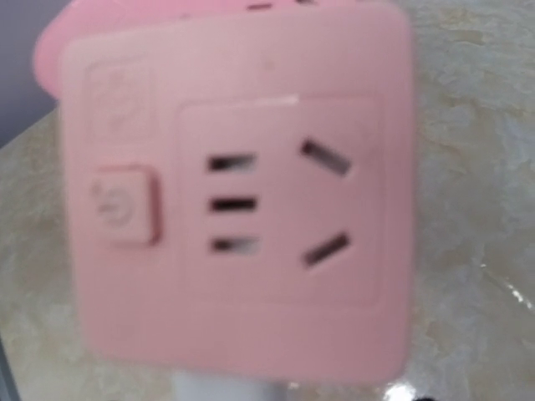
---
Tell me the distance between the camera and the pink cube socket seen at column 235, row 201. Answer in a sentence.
It's about 0.066 meters away.
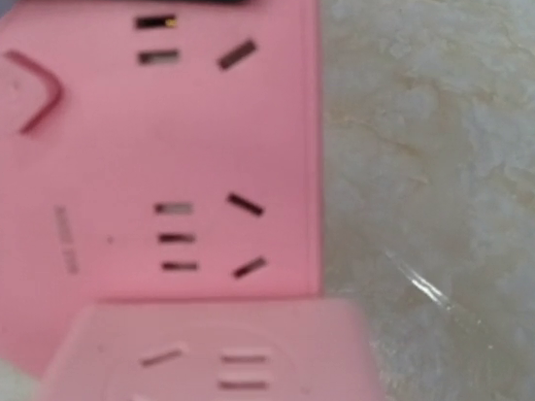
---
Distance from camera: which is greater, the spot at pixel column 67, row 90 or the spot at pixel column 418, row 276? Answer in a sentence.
The spot at pixel column 418, row 276 lies farther out.
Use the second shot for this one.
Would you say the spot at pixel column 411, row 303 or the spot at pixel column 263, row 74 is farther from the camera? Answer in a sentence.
The spot at pixel column 411, row 303 is further away.
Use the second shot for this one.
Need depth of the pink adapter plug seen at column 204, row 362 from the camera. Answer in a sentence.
It's 0.075 meters away.
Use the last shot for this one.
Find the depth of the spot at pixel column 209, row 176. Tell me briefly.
Around 0.090 meters.
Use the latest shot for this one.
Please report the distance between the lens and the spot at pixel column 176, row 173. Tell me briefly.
0.090 meters.
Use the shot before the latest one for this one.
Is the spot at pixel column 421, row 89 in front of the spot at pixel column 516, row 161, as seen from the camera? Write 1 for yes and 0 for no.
0
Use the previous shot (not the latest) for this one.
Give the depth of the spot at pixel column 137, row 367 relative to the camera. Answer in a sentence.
The depth is 0.261 meters.
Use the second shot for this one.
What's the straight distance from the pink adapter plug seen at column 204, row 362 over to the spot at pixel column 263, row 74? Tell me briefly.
Best guess: 0.049 meters.
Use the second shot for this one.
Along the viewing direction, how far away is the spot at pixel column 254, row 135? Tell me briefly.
Close to 0.087 meters.
